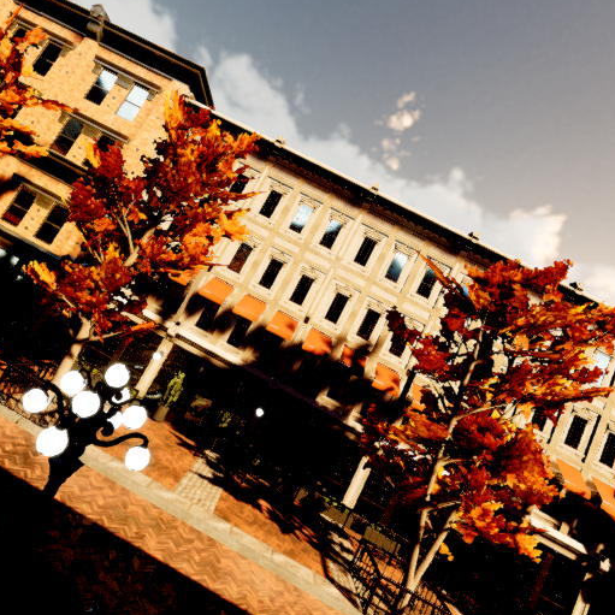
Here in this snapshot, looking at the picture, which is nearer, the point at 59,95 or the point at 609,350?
the point at 609,350

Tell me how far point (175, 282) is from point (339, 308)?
7649mm

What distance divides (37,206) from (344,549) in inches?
750

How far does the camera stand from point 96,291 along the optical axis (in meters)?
10.6

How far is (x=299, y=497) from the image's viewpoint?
1582 cm

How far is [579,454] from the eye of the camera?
694 inches

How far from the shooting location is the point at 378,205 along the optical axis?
18182 mm

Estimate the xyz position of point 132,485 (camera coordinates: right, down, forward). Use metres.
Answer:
(-4.49, 4.55, 9.80)

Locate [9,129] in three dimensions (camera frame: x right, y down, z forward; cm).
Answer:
(-1145, -685, 1380)

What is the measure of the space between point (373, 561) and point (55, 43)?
25.5 meters

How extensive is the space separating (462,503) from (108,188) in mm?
13460

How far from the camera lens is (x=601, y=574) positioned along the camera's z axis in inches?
665

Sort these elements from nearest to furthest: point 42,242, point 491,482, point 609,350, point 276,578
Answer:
point 276,578 → point 491,482 → point 609,350 → point 42,242

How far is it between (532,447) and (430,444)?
267 cm

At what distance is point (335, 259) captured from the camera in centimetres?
1781

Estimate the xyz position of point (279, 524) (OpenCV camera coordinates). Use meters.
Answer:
(-0.92, 6.91, 12.61)

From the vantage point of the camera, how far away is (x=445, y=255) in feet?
60.0

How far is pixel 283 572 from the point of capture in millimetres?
9852

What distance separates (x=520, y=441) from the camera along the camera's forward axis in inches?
424

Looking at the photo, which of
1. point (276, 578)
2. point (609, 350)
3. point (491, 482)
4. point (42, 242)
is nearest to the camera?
point (276, 578)

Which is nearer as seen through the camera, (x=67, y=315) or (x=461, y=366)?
(x=67, y=315)

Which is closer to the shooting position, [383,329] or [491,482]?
[491,482]

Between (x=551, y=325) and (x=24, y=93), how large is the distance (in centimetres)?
1974
